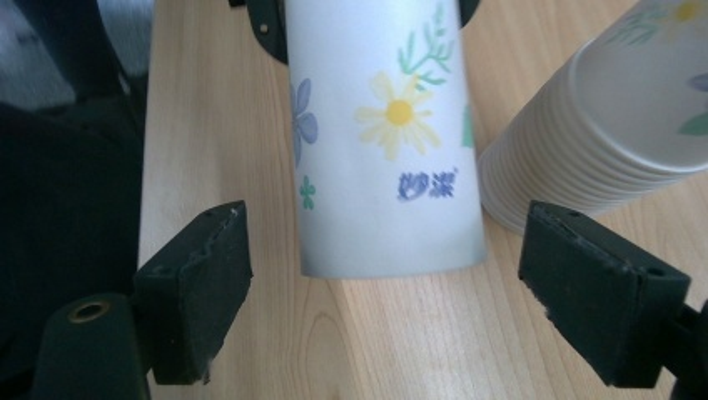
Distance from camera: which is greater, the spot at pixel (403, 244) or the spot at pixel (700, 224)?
the spot at pixel (700, 224)
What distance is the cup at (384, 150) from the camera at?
around 8.4 centimetres
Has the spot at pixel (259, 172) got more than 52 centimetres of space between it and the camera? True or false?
false
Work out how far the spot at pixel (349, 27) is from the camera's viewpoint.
around 8.3 centimetres
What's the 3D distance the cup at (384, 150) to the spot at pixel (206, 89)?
around 20.9 centimetres
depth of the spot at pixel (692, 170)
around 14.3 centimetres
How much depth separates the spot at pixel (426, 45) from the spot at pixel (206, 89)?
around 16.6 centimetres
